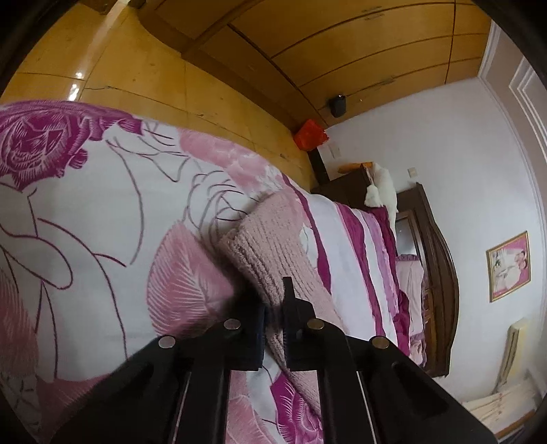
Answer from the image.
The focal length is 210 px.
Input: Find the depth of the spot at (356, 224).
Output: 18.7 in from the camera.
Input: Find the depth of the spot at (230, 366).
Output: 2.5 in from the camera.
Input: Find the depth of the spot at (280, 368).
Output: 3.9 in from the camera.
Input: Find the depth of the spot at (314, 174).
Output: 81.9 in from the camera.
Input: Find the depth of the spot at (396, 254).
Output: 61.3 in from the camera.
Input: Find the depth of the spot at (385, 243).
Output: 53.4 in from the camera.
